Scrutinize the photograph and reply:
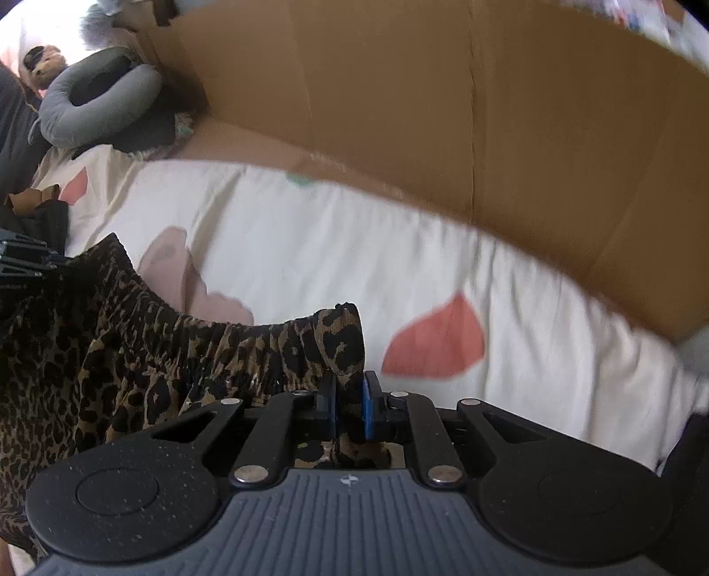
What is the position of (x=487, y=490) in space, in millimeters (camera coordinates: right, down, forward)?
(25, 36, 51)

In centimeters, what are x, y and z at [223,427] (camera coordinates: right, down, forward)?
(-3.2, 3.1, 7.2)

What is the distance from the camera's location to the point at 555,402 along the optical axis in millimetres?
182

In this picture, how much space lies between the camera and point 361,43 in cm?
21.4

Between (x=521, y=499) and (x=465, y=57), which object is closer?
(x=521, y=499)

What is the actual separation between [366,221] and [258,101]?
0.267 m

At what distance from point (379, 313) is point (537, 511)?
0.665 ft

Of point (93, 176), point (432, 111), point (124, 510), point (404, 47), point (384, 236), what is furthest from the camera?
point (93, 176)

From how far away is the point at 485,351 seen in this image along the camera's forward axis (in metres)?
0.213

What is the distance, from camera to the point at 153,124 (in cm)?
44.3

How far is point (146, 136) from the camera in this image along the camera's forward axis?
0.435m

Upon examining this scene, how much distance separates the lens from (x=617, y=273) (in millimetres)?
192

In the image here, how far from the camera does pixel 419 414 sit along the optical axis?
8.4cm

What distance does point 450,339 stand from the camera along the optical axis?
22.3 centimetres

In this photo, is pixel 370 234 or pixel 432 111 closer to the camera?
pixel 432 111

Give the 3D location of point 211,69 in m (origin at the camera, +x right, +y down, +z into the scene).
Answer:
(-0.227, -0.368, 0.393)

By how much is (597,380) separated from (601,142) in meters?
0.156

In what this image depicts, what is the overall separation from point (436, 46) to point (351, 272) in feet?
0.625

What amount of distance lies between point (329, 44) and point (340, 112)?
78mm

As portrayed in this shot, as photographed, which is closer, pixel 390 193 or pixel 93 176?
pixel 390 193

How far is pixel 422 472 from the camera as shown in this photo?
0.057 m

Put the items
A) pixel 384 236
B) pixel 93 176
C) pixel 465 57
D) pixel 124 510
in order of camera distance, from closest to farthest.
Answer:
pixel 124 510
pixel 465 57
pixel 384 236
pixel 93 176

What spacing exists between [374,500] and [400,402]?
0.155 feet
